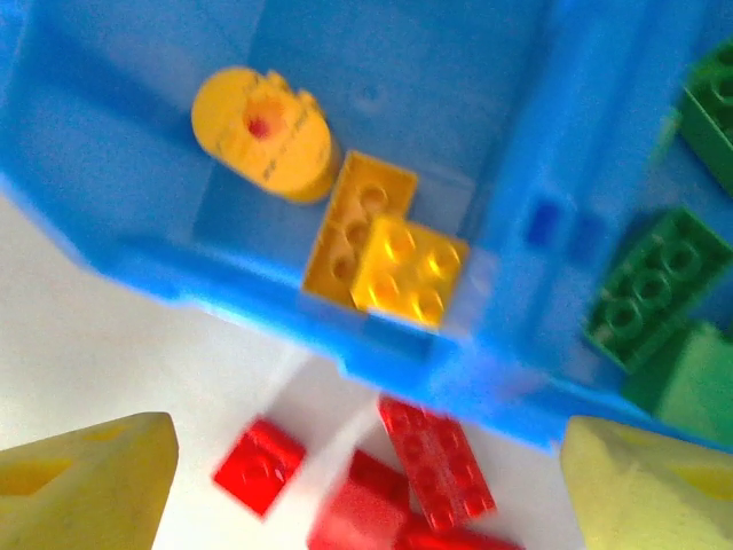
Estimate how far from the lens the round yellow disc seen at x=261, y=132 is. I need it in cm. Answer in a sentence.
It's about 18.4 cm away.
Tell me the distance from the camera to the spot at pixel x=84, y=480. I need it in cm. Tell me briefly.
6.6 cm, roughly.
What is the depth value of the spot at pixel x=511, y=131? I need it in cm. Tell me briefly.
Looks like 18.3 cm.
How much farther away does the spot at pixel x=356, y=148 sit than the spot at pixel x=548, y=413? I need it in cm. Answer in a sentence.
It's 5.2 cm farther away.
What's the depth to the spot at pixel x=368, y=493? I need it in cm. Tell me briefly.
Estimated at 19.3 cm.
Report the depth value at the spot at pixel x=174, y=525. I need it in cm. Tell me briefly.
Approximately 23.5 cm.
